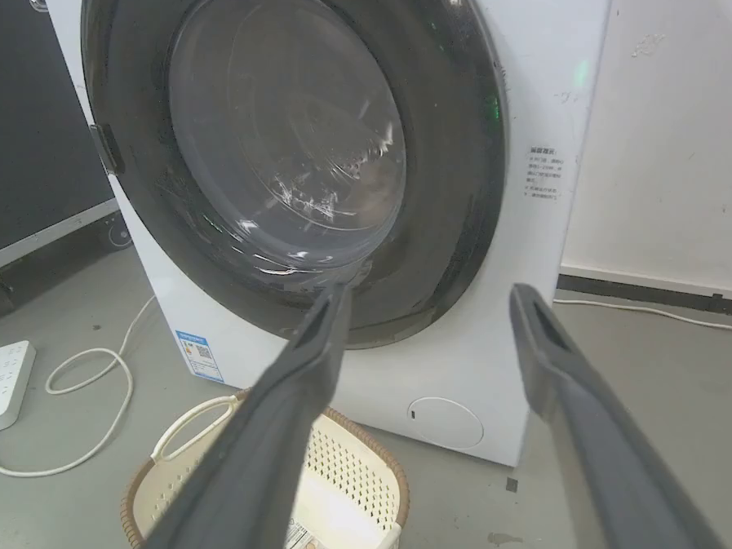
Between point (314, 121) and point (328, 228), the greater distance from the camera belongs to point (328, 228).
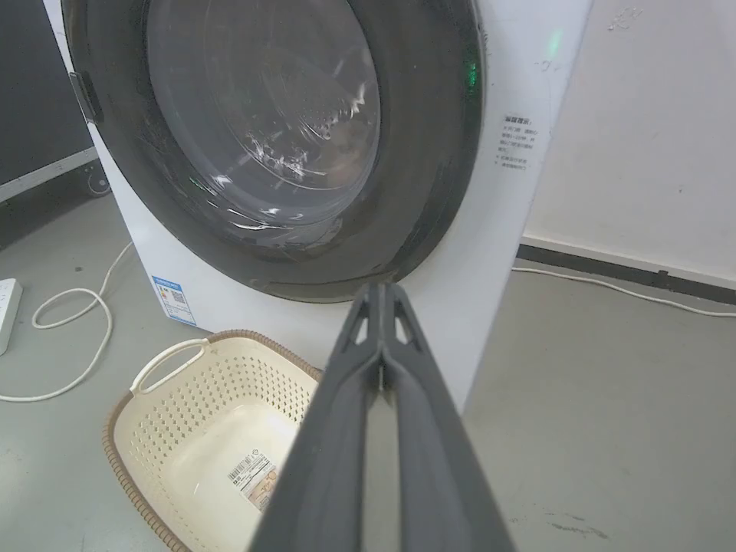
Between point (100, 226) and point (21, 130), the greater distance from the camera belongs to point (100, 226).
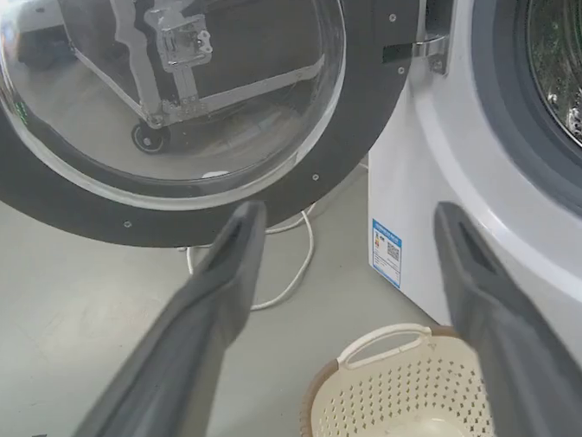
Between point (441, 92) and point (265, 426), the greater distance from the camera belongs to point (265, 426).
